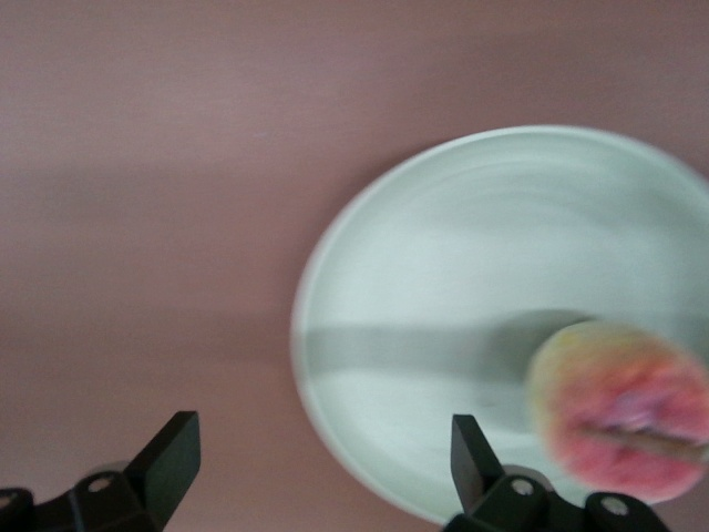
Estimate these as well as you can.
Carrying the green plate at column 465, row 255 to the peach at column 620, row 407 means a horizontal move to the right in the frame.
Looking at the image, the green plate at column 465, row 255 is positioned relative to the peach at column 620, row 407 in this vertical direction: up.
